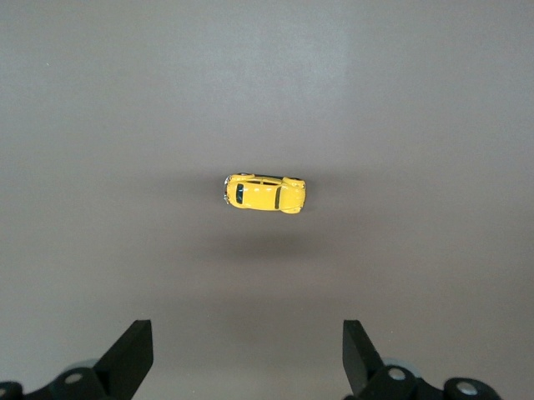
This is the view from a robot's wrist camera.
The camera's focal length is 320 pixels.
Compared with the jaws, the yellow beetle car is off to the left.
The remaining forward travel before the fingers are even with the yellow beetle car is 26 cm.
